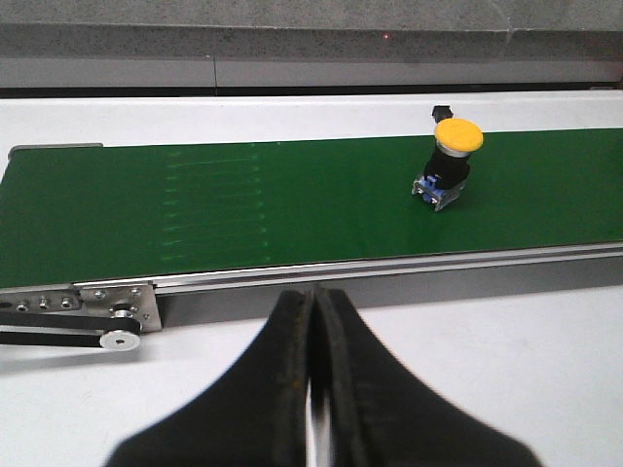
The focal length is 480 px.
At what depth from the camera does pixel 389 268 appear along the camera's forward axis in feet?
1.243

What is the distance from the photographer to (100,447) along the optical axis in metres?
0.331

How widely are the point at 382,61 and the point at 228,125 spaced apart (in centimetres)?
21.8

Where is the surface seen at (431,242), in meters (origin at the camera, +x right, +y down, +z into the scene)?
(0.097, 0.025, 0.387)

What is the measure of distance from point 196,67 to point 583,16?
20.33 inches

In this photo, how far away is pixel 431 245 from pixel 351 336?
0.307m

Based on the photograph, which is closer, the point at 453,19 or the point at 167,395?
the point at 167,395

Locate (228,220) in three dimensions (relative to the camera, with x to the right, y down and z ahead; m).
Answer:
(-0.068, 0.007, 0.388)

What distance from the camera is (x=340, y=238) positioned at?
38.3 cm

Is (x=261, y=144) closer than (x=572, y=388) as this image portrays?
No

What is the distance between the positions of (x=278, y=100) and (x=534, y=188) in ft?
1.091

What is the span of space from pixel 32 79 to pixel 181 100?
0.569 ft

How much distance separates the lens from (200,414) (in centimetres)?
6.2

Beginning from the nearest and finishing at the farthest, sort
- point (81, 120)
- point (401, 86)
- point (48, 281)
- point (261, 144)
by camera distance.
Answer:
point (48, 281), point (261, 144), point (81, 120), point (401, 86)

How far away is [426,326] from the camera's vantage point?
41.5cm

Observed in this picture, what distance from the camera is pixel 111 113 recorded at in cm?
57.7

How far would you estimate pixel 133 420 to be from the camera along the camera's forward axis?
34.5 centimetres

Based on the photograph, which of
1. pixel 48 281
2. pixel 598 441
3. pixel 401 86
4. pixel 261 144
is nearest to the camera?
pixel 48 281

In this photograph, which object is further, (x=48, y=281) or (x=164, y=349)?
(x=164, y=349)

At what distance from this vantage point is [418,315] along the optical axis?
42.2 cm

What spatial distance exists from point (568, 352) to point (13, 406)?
43.6 cm

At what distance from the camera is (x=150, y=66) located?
0.585m

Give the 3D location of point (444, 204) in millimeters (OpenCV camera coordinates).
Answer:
(113, -6, 409)
